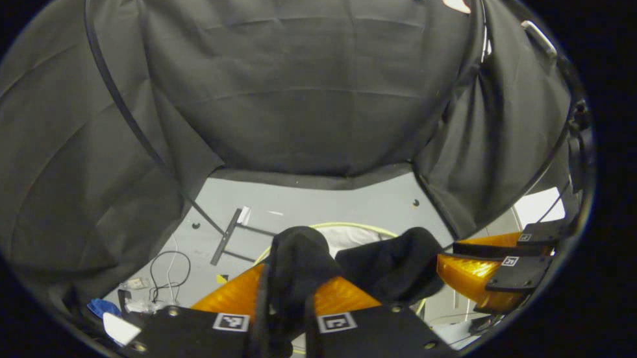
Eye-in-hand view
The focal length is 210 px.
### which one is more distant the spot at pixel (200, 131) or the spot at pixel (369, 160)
the spot at pixel (369, 160)

